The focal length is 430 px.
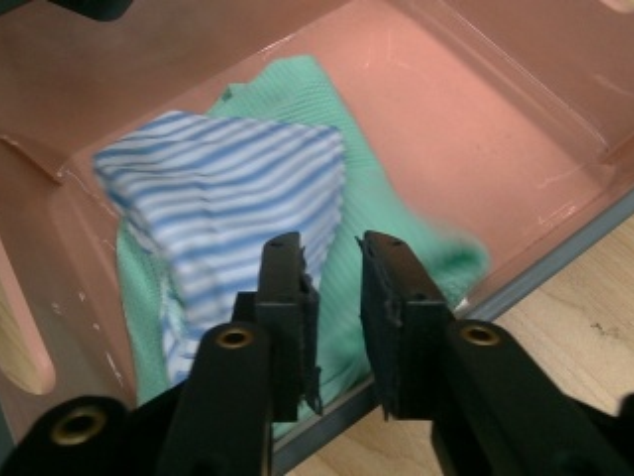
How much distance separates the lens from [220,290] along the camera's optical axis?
154 mm

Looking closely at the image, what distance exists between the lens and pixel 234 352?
0.065 meters

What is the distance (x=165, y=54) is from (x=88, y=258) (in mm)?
110

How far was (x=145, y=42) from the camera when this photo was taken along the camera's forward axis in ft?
0.673

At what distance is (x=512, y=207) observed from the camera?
205mm

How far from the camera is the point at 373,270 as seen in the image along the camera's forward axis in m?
0.090

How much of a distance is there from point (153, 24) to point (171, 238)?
4.52 inches

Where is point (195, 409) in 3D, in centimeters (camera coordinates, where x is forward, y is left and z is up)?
(5.4, 1.6, -2.2)

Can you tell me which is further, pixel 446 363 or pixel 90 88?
pixel 90 88

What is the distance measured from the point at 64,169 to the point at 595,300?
0.865 feet

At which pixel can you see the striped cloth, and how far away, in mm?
[224, 187], 172 mm

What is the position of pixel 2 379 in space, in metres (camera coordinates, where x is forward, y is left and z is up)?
(0.108, 0.082, -0.037)

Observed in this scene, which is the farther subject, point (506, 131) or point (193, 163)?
point (506, 131)

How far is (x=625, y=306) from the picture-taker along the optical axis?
19.1cm

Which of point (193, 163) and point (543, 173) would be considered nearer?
point (193, 163)

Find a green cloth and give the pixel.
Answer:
(393, 209)

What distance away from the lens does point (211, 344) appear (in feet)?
0.220

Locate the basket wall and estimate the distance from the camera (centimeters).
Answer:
[472,90], 23.1 centimeters

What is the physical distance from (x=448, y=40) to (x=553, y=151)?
0.086m

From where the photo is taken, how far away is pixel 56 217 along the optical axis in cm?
21.0
